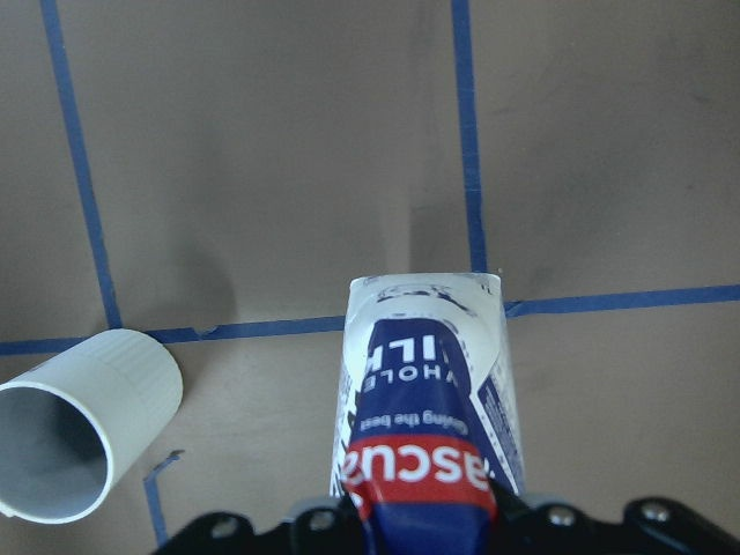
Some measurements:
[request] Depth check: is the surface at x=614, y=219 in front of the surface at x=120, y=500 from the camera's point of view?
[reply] Yes.
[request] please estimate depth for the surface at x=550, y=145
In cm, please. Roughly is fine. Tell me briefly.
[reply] Looks like 31 cm.
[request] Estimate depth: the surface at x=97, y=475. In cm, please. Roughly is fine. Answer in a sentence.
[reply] It's about 33 cm away.
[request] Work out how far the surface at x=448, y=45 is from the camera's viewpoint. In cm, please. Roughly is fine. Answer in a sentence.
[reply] The surface at x=448, y=45 sits about 30 cm away.
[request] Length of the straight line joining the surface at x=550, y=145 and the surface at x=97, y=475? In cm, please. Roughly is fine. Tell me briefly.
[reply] Roughly 34 cm.
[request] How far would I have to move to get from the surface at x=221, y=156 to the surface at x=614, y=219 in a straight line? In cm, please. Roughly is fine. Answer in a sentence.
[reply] My estimate is 24 cm.
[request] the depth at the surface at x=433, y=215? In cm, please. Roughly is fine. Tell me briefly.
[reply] Looks like 33 cm.
